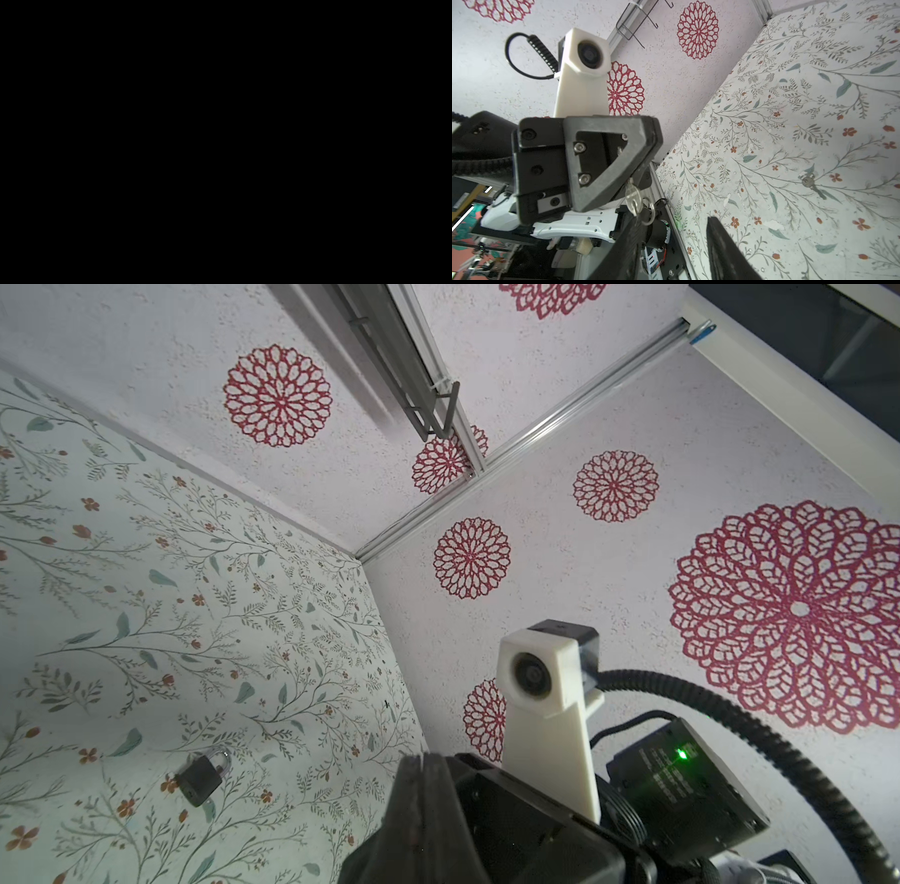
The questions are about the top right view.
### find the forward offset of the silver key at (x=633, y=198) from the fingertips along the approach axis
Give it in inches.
approx. 0.5in

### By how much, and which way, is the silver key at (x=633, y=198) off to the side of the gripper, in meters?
0.026m left

